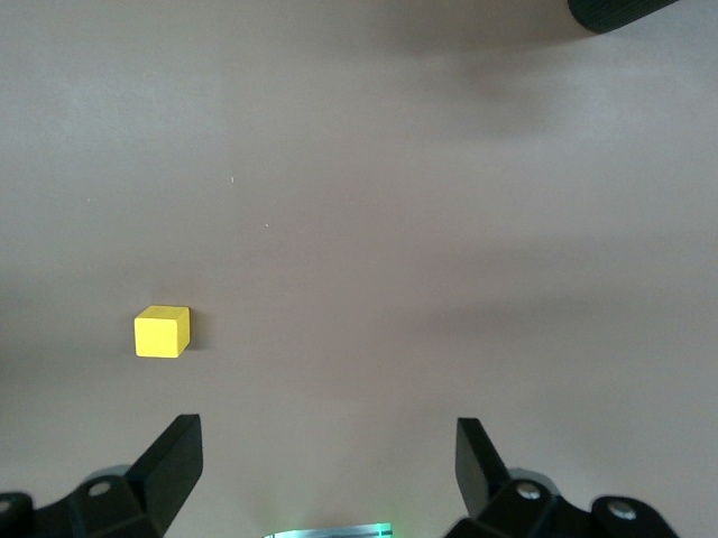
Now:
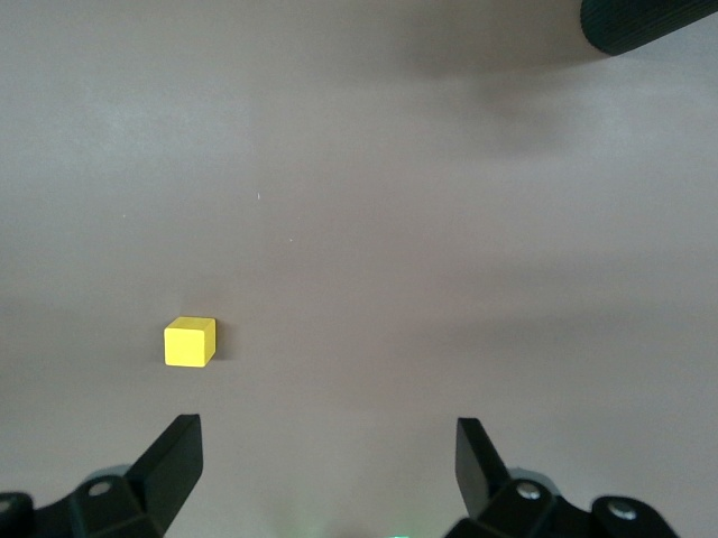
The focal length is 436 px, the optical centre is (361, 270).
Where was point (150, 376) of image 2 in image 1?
[121, 367]
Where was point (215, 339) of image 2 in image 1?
[190, 328]
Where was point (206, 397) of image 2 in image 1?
[181, 388]
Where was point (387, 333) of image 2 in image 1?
[368, 320]
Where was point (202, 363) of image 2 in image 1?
[175, 354]
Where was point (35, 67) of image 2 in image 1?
out of view
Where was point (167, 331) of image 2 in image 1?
[138, 321]
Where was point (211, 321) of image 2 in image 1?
[184, 309]
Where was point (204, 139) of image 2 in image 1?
[173, 118]
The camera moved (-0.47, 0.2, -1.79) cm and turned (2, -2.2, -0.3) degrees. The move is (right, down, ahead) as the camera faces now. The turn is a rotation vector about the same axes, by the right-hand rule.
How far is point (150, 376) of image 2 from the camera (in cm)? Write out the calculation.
In image 1: (121, 367)
Lens distortion: small
Without the rotation = (121, 367) rotated by (-2, 2.2, 0.3) degrees = (140, 380)
Disparity in x = 140 - 150 = -10 px
Pixels from centre = 140 - 361 = -221 px
Depth = (focal length × move right - pixels from centre × move ahead) / disparity = (436 × (-0.47) - (-221) × (-1.79)) / (-10) = (-204.92 - 395.59) / (-10) = -600.51 / (-10) = 60.1 cm
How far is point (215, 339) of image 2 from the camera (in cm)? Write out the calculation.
In image 1: (190, 328)
Lens distortion: small
Without the rotation = (190, 328) rotated by (-2, 2.2, 0.3) degrees = (208, 342)
Disparity in x = 208 - 215 = -7 px, too small to triangulate
Depth by eye ≈ 58.4 cm
